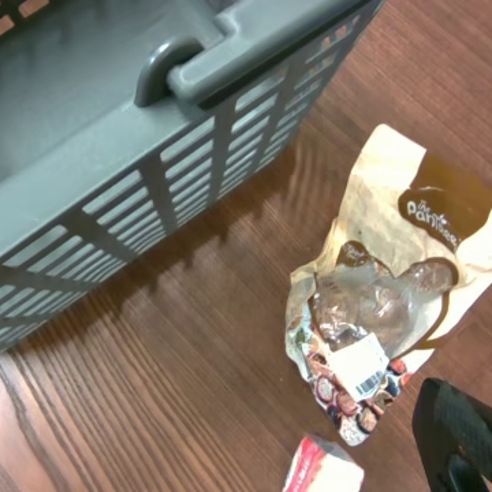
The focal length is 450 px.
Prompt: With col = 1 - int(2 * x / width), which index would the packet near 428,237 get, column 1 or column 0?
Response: column 0

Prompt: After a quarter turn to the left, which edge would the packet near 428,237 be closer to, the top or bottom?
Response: top

